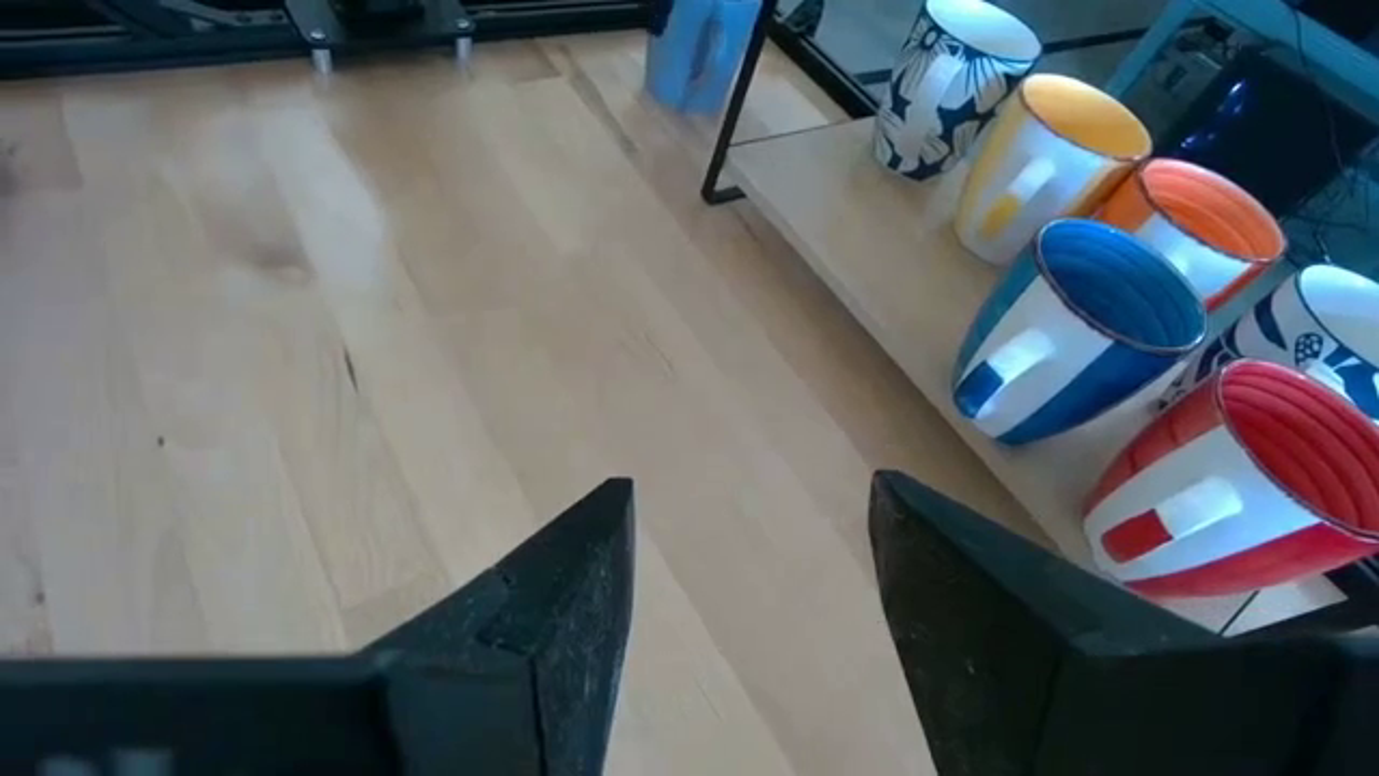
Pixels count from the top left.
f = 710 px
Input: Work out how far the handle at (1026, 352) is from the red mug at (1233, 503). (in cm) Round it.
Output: About 10 cm
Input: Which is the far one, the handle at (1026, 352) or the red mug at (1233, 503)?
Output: The handle
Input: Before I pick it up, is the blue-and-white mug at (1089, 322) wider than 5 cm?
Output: Yes
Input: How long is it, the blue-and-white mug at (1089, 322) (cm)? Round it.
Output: About 12 cm
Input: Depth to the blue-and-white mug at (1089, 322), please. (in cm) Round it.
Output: About 31 cm
